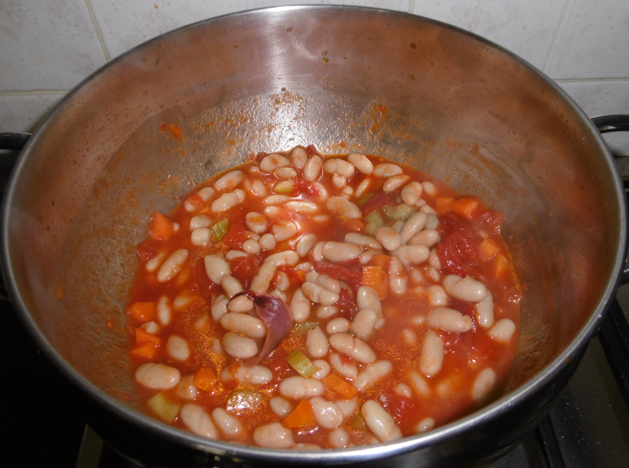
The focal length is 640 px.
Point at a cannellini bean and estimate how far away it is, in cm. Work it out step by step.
Position in the image: (431, 353)
Endpoints: (429, 375), (432, 331)
Span in the image = sqrt((432 - 429)^2 + (375 - 331)^2) = 44 px
Real span: about 1.5 cm
Distance from the camera = focal length * real span / span in the image = 640 * 1.5 / 44 = 21.8 cm
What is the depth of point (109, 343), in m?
0.225
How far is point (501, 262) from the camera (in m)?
0.246
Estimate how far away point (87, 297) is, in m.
0.227
